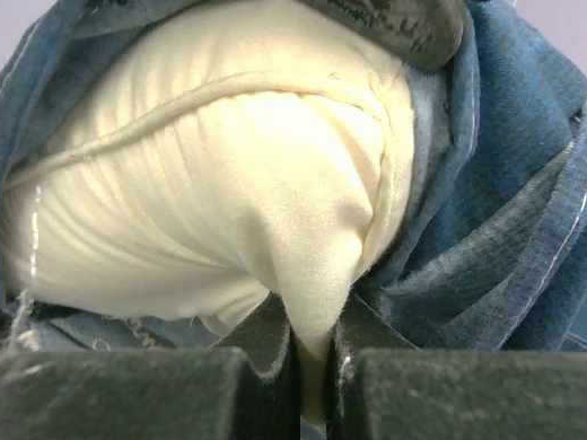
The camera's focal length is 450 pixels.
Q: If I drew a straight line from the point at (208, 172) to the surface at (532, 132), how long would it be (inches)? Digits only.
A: 2.7
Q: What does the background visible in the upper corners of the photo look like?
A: The background in the upper corners is plain and pale, with a greyish-lavender tint.
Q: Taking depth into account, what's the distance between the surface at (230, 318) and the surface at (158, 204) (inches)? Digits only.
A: 1.7
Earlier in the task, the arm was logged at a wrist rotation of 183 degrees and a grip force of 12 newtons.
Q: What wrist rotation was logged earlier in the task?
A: 183 degrees
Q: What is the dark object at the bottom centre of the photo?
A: The jaws of a gripper
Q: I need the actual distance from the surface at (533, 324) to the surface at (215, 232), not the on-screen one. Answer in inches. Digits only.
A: 3.0
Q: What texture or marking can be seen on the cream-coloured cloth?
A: The cream-coloured cloth has gathered folds and a raised, seam-like ridge running across it.
